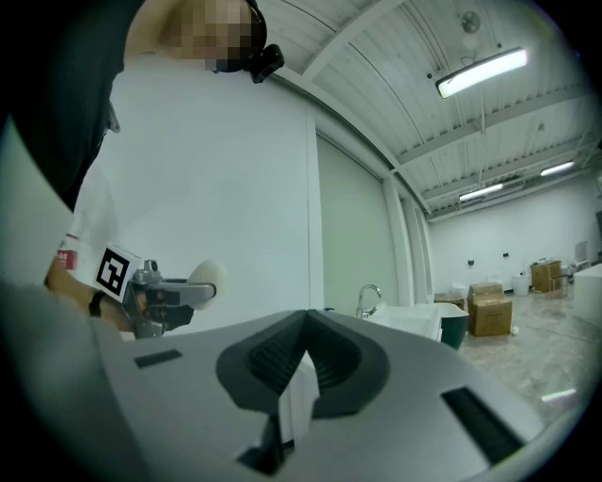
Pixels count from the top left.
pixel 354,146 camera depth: 63.3 inches
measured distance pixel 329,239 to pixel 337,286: 14.4 inches
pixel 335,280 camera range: 40.6 inches
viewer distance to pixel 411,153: 71.8 inches
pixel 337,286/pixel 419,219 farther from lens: pixel 419,219
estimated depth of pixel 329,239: 42.8 inches
